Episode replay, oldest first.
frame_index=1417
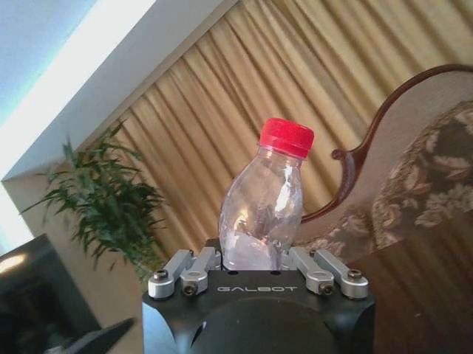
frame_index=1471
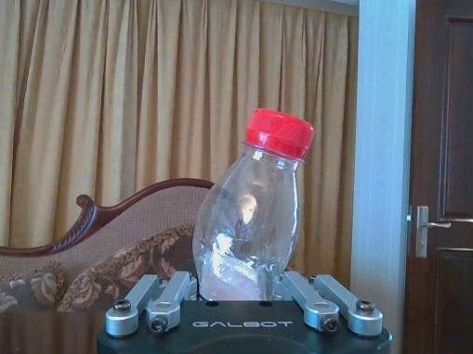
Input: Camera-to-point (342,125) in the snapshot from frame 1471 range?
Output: 271 cm
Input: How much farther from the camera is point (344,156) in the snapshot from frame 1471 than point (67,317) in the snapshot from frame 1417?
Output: 60 cm
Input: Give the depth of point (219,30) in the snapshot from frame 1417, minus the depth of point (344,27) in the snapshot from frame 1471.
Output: -39 cm
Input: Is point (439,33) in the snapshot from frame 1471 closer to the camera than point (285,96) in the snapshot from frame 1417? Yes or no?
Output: yes
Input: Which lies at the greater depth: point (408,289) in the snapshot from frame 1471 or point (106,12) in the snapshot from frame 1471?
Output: point (106,12) in the snapshot from frame 1471
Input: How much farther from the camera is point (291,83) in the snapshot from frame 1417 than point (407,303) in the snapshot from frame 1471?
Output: 50 cm
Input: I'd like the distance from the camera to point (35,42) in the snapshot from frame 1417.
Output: 172 cm
